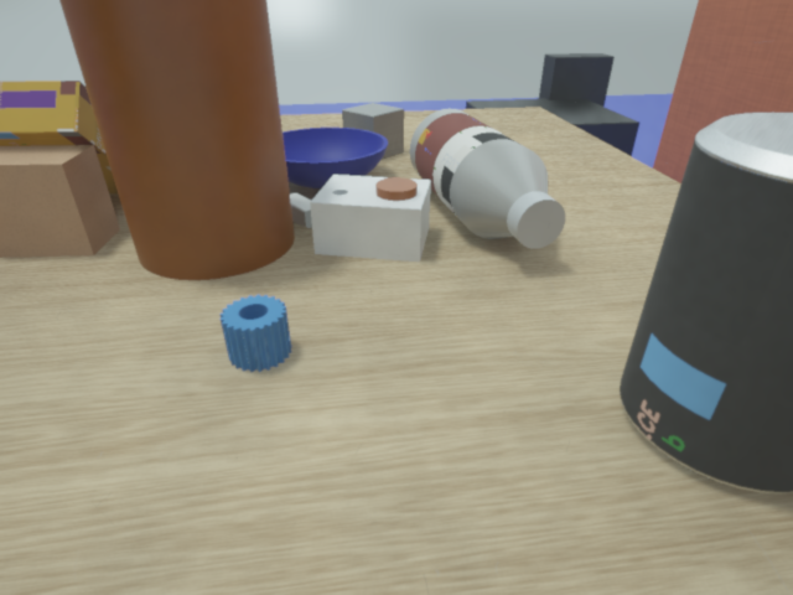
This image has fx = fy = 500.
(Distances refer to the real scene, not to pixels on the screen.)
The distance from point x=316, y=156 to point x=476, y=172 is 0.214m.
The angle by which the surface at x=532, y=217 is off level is 90 degrees.
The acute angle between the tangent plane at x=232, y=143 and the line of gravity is 0 degrees.
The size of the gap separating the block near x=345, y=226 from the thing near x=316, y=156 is 0.040m.
